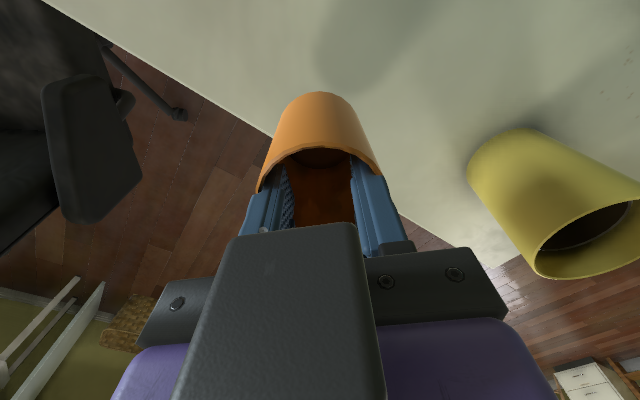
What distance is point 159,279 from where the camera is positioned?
1.74 m

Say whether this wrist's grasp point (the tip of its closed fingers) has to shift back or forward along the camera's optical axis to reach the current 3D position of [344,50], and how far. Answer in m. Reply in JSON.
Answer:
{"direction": "forward", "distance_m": 0.069}

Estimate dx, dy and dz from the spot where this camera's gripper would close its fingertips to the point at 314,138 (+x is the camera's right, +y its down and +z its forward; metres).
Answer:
(-0.003, -0.014, -0.040)

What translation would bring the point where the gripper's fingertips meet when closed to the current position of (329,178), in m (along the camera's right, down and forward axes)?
(0.008, -0.003, 0.052)

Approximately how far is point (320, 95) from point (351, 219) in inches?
3.58

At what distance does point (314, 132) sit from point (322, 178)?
8.9 centimetres

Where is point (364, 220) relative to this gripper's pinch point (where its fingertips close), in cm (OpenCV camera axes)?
(1.8, 2.4, -5.7)

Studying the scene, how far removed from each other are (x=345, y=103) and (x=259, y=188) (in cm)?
9.7

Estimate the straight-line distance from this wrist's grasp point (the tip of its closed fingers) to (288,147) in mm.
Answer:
44

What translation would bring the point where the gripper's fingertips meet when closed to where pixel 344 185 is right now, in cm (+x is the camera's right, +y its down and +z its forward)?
(1.9, 0.4, 3.5)

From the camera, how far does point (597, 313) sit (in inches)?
82.89

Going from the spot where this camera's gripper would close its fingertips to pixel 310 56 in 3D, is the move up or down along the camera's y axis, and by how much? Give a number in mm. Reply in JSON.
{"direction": "up", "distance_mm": 118}

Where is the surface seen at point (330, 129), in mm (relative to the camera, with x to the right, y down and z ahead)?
(5, -36, 127)

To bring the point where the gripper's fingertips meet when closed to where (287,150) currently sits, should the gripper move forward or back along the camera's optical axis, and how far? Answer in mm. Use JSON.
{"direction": "back", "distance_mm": 41}

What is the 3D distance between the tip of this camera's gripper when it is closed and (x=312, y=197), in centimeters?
3.6

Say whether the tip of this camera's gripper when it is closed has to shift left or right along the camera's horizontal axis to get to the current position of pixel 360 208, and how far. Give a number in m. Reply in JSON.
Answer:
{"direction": "right", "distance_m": 0.017}

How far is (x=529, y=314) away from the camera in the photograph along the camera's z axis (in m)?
2.11

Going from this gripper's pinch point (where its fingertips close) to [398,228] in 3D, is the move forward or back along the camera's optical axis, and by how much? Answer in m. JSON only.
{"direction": "back", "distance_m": 0.065}

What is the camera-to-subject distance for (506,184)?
0.791ft

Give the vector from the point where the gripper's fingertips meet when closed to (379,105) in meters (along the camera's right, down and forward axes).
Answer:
(0.062, -0.084, 0.100)
